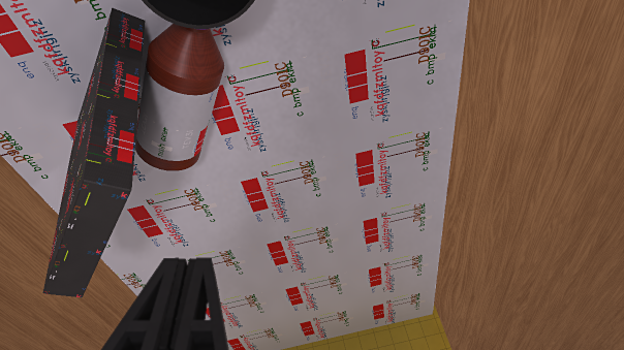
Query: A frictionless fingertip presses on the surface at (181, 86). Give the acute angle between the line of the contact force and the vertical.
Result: around 7 deg
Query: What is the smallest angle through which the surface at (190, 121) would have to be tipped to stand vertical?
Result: around 71 deg
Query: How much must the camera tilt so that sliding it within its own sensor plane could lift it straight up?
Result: around 41 deg
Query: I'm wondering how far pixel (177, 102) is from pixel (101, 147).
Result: around 12.5 cm
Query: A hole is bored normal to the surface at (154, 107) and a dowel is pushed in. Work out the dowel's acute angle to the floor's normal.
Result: around 42 deg
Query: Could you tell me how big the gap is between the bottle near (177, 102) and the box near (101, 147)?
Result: around 0.6 cm
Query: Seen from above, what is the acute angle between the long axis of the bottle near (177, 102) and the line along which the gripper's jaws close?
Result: around 69 deg
